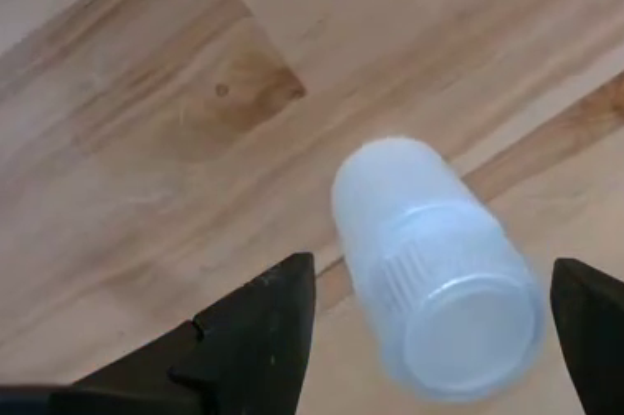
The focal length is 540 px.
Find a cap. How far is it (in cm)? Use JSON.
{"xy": [445, 285], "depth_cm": 9.0}
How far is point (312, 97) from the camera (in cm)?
13.7
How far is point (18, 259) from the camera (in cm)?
13.7
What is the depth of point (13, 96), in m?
0.120
